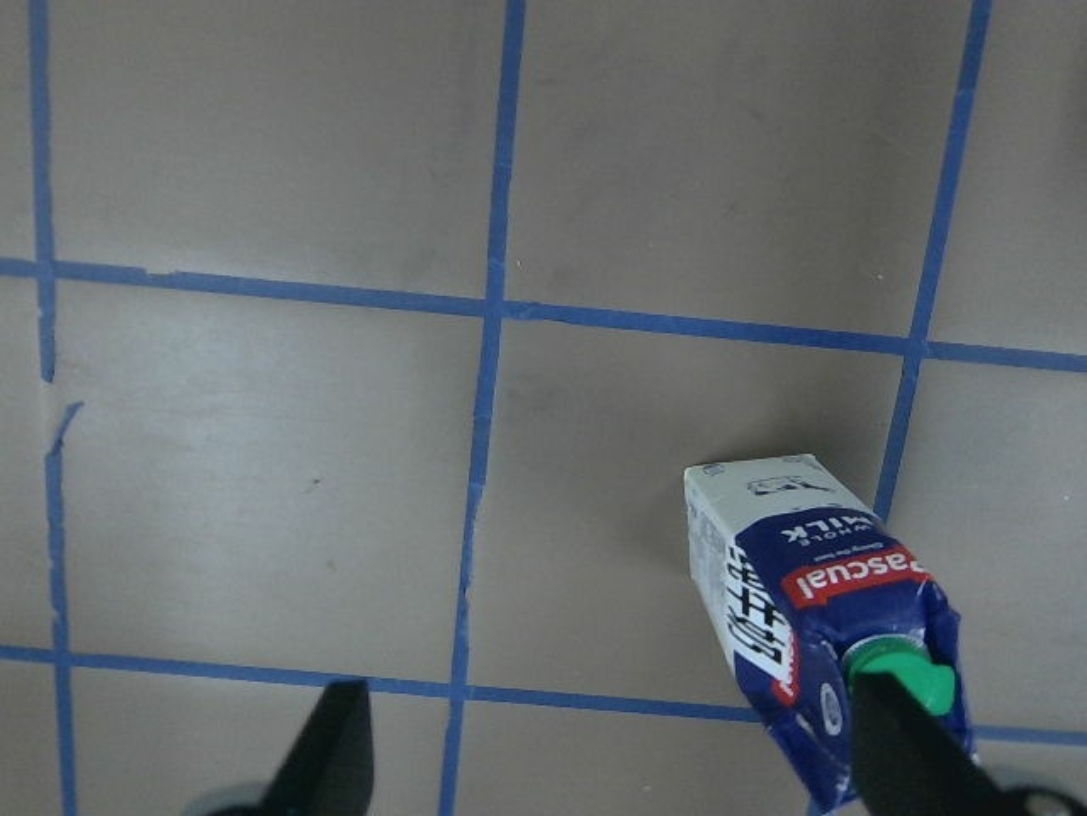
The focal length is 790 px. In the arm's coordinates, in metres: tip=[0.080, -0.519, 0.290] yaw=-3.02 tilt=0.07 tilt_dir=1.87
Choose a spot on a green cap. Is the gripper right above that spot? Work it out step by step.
Green cap: at (895, 655)
Going straight down, the gripper lands at: (565, 423)
Error right in the picture ≈ 0.109 m
Error up in the picture ≈ -0.050 m
Picture right, in the arm's axes = (cos(yaw), sin(yaw)) = (cos(-3.02), sin(-3.02)) = (-0.993, -0.121)
Picture up, in the arm's axes = (-sin(yaw), cos(yaw)) = (0.121, -0.993)
Move = error right × picture right + error up × picture up = 0.109 × (-0.993, -0.121) + (-0.050) × (0.121, -0.993) = (-0.114, 0.036) m
Goal = tip + move = (0.080, -0.519) + (-0.114, 0.036) = (-0.034, -0.483) m
Distance to move = √((-0.114)² + 0.036²) = 0.120 m
Lined up (within 0.02 m)? 0.120 ≥ 0.02, so no
